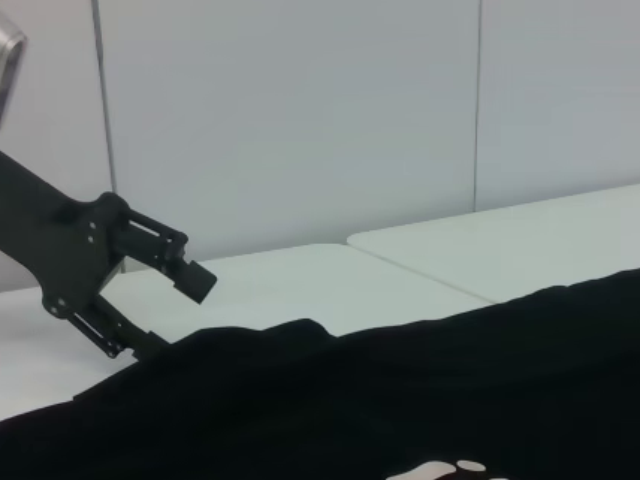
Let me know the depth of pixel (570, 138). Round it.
105 cm

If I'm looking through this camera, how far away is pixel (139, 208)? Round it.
82 cm

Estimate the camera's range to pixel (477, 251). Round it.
84 cm

